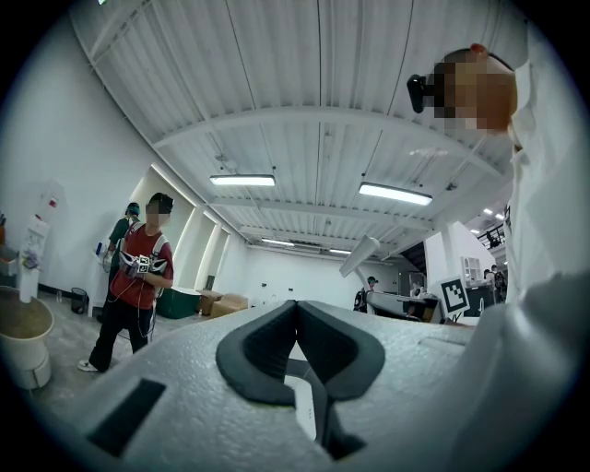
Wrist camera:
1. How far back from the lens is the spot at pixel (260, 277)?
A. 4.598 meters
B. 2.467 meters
A.
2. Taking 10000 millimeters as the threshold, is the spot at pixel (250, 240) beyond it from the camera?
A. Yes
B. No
B.
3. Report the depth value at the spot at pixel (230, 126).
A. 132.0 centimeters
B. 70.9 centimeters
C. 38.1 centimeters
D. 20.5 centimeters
A.
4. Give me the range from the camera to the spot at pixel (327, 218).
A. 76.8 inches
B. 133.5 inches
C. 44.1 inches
B.
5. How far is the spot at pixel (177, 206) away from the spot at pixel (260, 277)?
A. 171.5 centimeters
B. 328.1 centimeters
B.
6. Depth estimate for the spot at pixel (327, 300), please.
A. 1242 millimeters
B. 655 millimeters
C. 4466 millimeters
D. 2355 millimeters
C.
